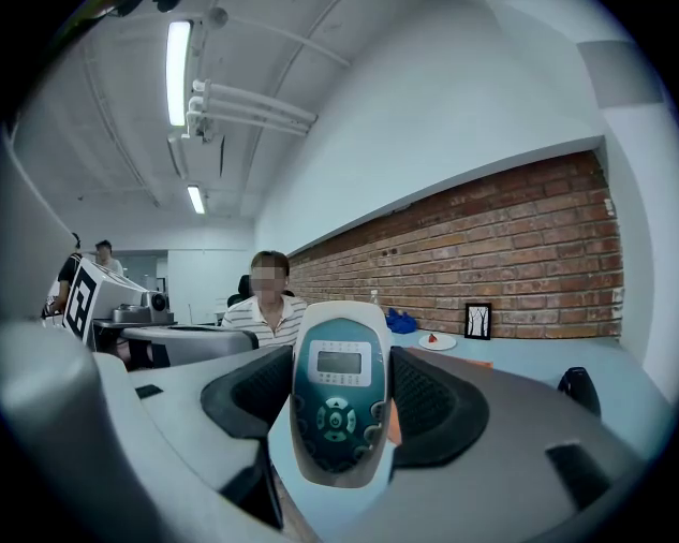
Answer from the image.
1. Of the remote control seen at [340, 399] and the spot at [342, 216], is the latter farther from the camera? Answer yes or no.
yes
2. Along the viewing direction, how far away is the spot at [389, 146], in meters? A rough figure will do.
0.73 meters
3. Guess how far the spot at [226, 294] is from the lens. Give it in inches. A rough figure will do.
145 inches
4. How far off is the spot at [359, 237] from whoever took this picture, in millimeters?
1141 millimeters
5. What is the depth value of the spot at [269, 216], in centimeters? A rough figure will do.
275 centimeters
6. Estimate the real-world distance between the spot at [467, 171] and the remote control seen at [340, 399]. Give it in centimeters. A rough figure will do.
76 centimeters
